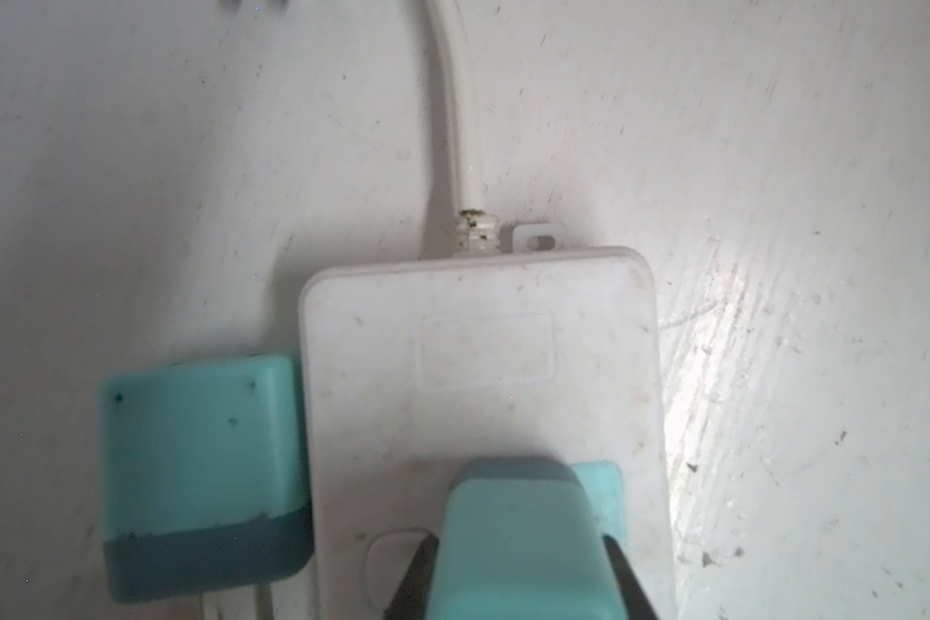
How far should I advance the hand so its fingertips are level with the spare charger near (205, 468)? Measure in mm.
14 mm
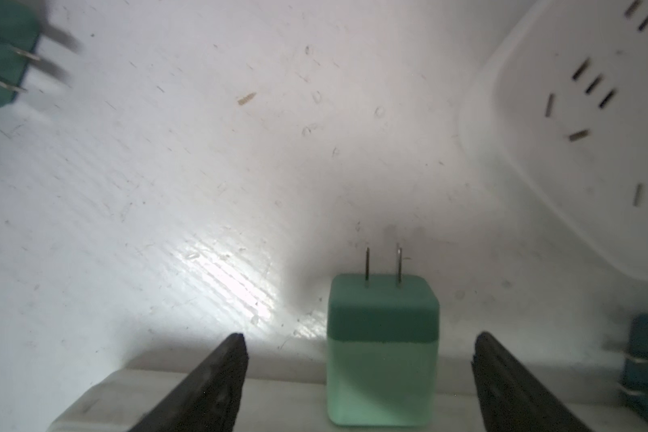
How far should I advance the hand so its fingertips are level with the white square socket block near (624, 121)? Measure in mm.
27 mm
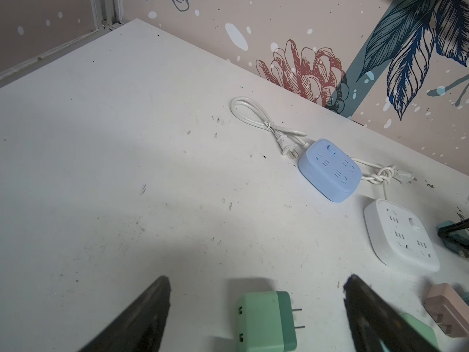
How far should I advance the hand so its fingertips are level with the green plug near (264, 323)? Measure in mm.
31 mm
